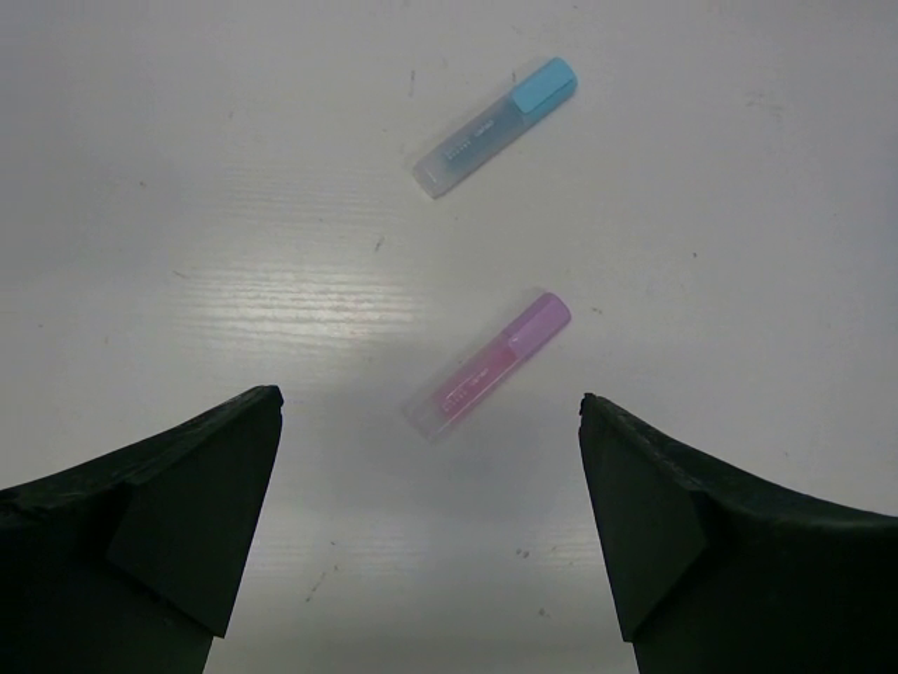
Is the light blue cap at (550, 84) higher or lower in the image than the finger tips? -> Higher.
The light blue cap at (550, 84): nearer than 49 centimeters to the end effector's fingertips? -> Yes.
